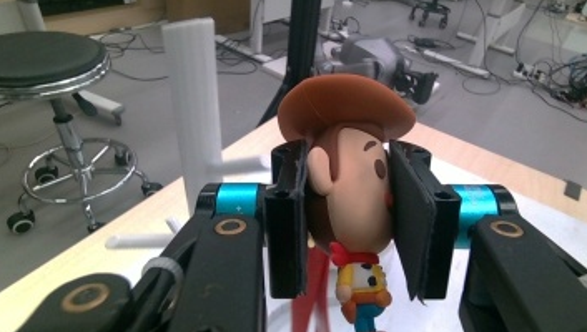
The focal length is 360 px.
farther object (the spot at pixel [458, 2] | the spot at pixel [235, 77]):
spot at pixel [458, 2]
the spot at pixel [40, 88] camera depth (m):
0.85
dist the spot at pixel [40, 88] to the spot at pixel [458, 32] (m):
3.19
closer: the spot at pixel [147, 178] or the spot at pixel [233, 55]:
spot at pixel [147, 178]
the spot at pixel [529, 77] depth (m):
2.45
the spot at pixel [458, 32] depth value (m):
3.10
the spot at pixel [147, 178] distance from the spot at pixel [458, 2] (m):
3.57
